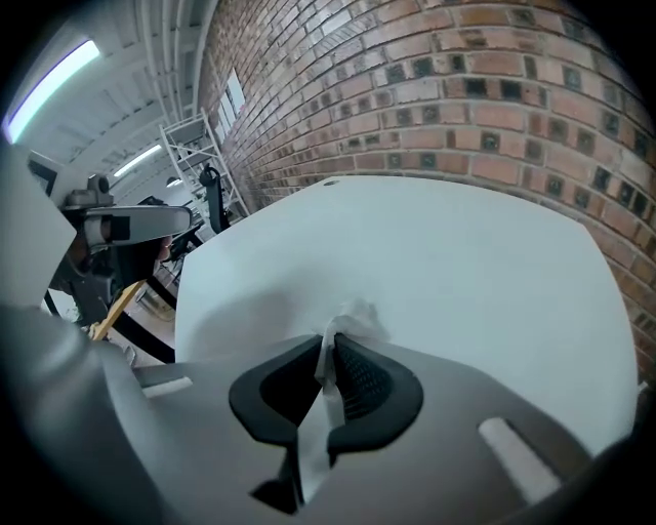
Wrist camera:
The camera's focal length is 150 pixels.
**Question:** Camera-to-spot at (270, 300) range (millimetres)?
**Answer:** The range from the camera to the spot at (270, 300) is 158 mm.

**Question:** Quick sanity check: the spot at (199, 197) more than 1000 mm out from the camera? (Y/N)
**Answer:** Y

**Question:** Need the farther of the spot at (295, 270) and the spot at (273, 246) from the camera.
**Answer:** Looking at the spot at (295, 270) and the spot at (273, 246), the one further back is the spot at (273, 246).

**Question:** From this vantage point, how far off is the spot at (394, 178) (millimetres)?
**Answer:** Judging by eye, the spot at (394, 178) is 394 mm from the camera.

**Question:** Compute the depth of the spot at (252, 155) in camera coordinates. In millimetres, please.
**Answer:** The spot at (252, 155) is at a depth of 1011 mm.

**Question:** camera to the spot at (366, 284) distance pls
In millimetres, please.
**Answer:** The camera sees the spot at (366, 284) at a depth of 145 mm.

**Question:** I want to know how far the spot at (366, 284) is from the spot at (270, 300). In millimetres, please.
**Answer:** The distance separating the spot at (366, 284) and the spot at (270, 300) is roughly 103 mm.

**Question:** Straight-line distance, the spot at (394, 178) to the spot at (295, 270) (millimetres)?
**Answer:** The straight-line distance between the spot at (394, 178) and the spot at (295, 270) is 392 mm.

